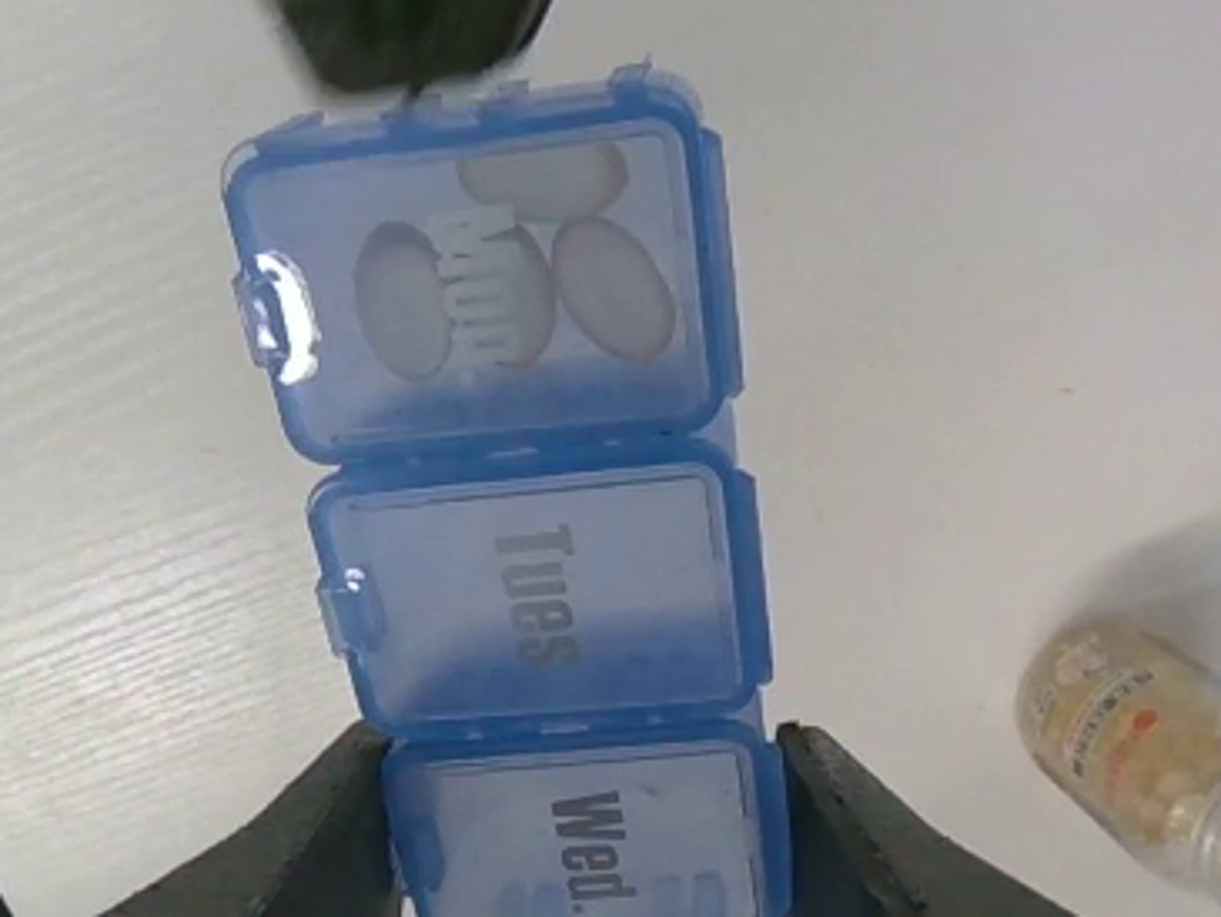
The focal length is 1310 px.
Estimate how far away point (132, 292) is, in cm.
30.7
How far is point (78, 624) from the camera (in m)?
0.33
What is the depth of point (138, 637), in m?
0.33
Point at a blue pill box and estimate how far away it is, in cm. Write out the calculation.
Pixel: (526, 597)
Edge pixels: (325, 614), (761, 571)
Span in the image = √((761 − 325)² + (614 − 571)²) = 438 px
Real span ≈ 4.0 cm
Depth = focal length × real span ÷ span in the image = 1310 × 4.0 ÷ 438 = 12.0 cm
